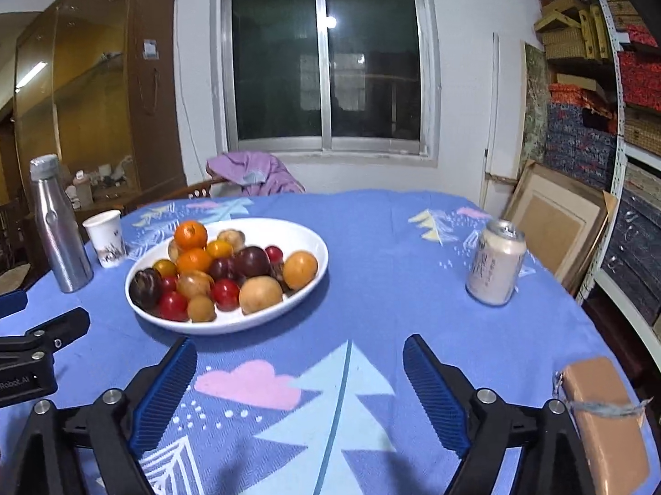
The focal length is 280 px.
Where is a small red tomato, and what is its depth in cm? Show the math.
Position in the image: (224, 291)
Endpoints: (224, 311), (226, 278)
Apparent size = sqrt((226 - 224)^2 + (311 - 278)^2) = 33 px
Real size: about 3.4 cm
Distance = focal length * real size / apparent size = 280 * 3.4 / 33 = 28.8 cm
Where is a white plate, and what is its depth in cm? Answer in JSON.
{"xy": [262, 232], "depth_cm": 42.6}
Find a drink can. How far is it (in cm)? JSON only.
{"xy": [500, 248], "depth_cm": 24.9}
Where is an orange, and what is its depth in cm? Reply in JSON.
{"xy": [191, 236], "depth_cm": 33.5}
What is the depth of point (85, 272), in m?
0.35
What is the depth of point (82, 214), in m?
1.03
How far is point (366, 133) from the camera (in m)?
1.37
